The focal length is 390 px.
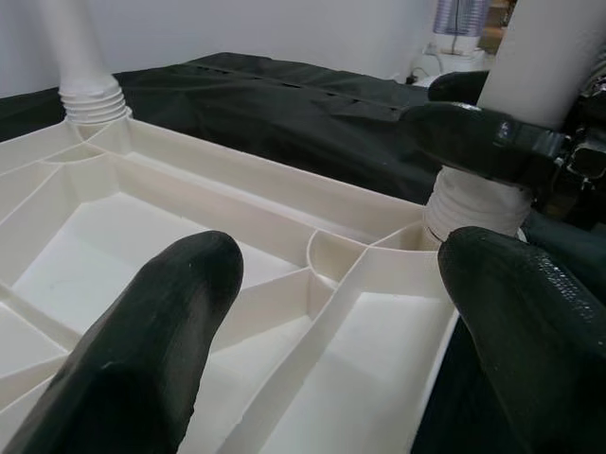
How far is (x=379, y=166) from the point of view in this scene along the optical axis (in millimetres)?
327

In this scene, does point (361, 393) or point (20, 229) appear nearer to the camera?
point (361, 393)

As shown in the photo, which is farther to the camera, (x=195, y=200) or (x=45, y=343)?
(x=195, y=200)

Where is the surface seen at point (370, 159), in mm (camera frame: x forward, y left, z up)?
(336, -55, 59)

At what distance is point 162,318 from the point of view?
0.204ft

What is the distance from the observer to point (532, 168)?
0.170 m

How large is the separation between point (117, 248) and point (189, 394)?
19.7cm

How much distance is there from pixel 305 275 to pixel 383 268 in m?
0.045

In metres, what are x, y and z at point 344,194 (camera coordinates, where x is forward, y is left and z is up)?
(0.261, -0.025, 0.022)

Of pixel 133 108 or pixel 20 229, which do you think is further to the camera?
pixel 133 108

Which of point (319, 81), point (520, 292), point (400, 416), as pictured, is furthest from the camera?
point (319, 81)

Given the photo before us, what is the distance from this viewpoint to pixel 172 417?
6.4 cm

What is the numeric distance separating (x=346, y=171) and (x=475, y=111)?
0.521ft

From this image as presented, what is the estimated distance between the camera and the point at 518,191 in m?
0.189

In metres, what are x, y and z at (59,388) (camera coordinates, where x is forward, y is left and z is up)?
(0.056, 0.037, -0.024)

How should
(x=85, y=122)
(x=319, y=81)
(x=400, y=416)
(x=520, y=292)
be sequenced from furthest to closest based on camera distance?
1. (x=319, y=81)
2. (x=85, y=122)
3. (x=400, y=416)
4. (x=520, y=292)

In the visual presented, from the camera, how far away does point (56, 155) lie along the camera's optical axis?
0.903 ft

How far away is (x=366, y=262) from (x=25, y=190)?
0.223m

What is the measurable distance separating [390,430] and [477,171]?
12.3 centimetres

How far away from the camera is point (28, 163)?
268 mm

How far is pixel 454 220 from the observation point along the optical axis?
21.6 cm

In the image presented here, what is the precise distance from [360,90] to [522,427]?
47.6 cm

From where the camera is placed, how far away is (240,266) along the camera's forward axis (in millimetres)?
99
